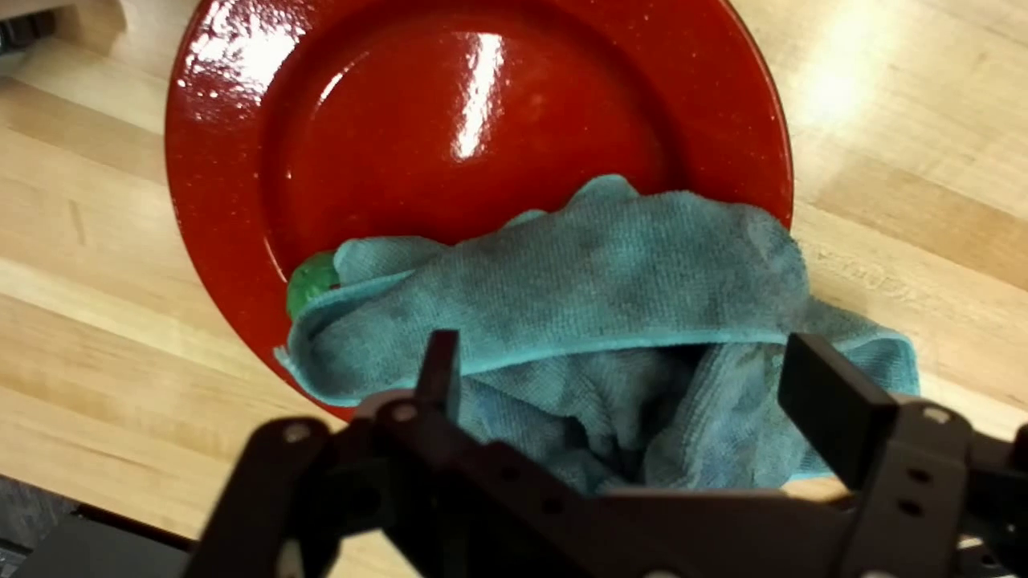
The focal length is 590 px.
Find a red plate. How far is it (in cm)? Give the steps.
Pixel: (474, 89)
Opposite edges: (176, 209), (748, 36)
Apparent size = sqrt((748 - 176)**2 + (209 - 36)**2) = 598 px
Actual size ~ 24.0 cm
Distance = focal length * actual size / apparent size = 590 * 24.0 / 598 = 23.7 cm
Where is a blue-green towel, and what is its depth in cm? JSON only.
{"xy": [562, 282], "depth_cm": 20.8}
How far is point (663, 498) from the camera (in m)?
0.093
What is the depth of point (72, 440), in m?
0.389
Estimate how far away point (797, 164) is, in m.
0.238
